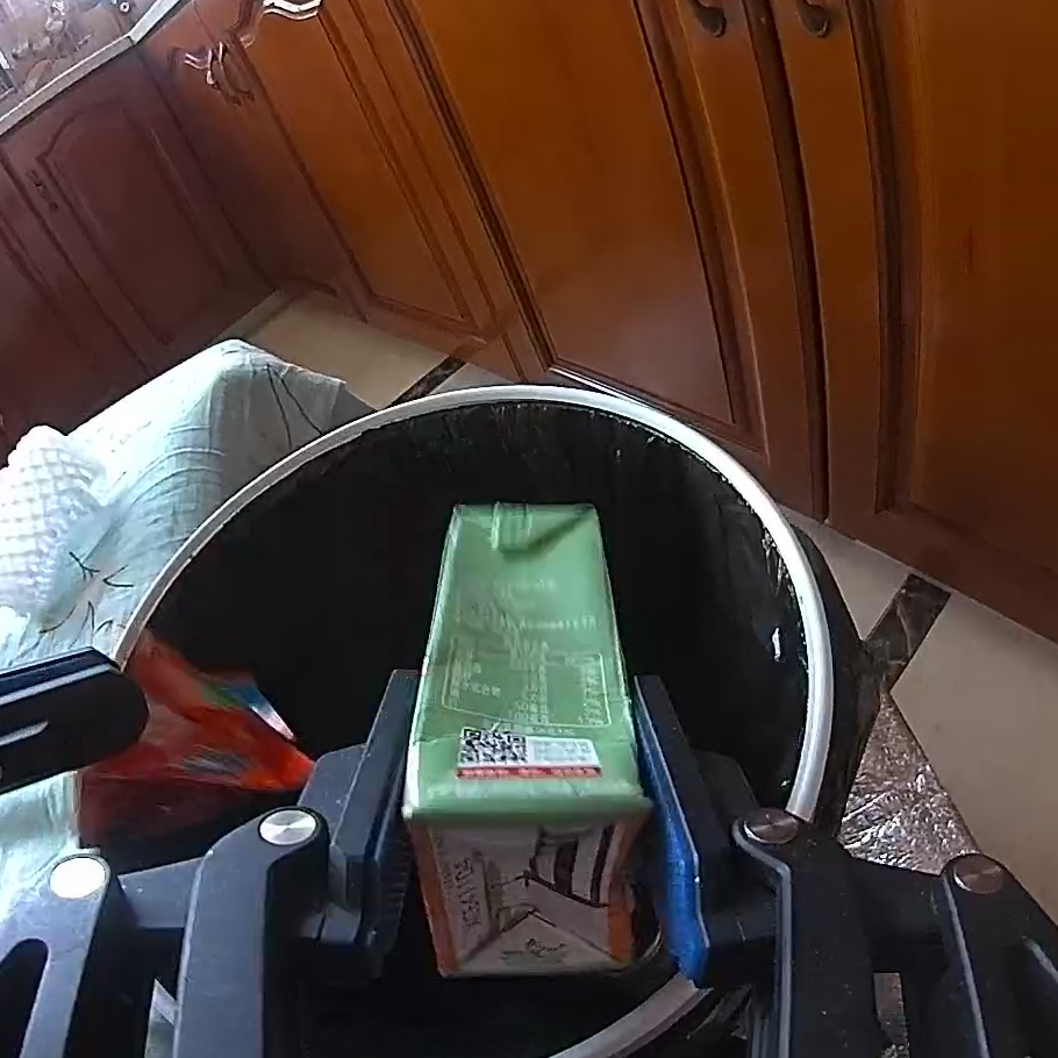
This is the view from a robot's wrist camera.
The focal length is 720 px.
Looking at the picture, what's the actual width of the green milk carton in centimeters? Just about 3.2 cm.
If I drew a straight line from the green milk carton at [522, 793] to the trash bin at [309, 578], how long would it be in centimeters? About 17.2 cm.
